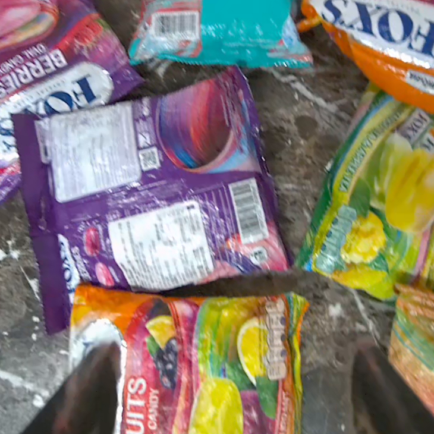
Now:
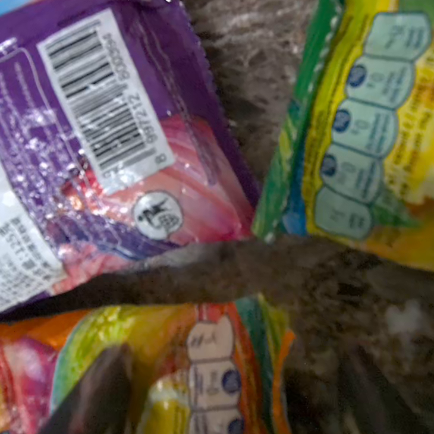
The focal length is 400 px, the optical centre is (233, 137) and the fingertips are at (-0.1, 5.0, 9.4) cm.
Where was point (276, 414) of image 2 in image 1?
[292, 332]
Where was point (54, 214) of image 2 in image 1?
[218, 248]
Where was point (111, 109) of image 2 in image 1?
[250, 213]
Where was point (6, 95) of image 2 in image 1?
[214, 200]
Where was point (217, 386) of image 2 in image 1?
[277, 321]
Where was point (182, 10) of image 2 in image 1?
[271, 179]
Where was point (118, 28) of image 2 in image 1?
[256, 185]
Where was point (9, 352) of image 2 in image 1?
[176, 305]
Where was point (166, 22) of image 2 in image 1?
[266, 183]
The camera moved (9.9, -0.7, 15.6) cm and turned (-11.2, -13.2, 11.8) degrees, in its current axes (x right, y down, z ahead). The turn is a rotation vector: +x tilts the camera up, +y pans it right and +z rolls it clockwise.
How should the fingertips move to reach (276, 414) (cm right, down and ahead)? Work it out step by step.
Match in image 1: (292, 332)
Lens distortion: small, but non-square pixels can throw off triangulation
Estimated depth: about 8.5 cm
Right of the camera: about 0.9 cm
Down from the camera: about 5.5 cm
Offset = (right, down, depth) - fingertips = (0.9, 5.5, 8.5) - (-0.1, 5.0, 9.4) = (1.0, 0.5, -0.9) cm
Between the fingers? yes
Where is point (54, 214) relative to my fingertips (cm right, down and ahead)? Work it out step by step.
Match in image 1: (218, 248)
Lens distortion: small
With the camera's turn undone = (218, 248) rotated by (11.2, 13.2, -11.8) degrees = (325, 160)
Disparity in x = 325 - 54 = 271 px
Pixels from centre = 325 - 233 = 92 px
Depth = (focal length * move right - pixels from centre * move ahead) / disparity = (400 * 9.9 - 92 * 15.6) / 271 = (3960 - 1435.2) / 271 = 2524.8 / 271 = 9.3 cm
Right of the camera = (x - centre x) * depth / focal length = (54 - 233) * 9.3 / 400 = -4.2 cm
Down from the camera = (y - centre y) * depth / focal length = (214 - 137) * 9.3 / 400 = 1.8 cm
Offset = (right, down, depth) - fingertips = (-4.2, 1.8, 9.3) - (-0.1, 5.0, 9.4) = (-4.1, -3.2, -0.1) cm
Between the fingers? no
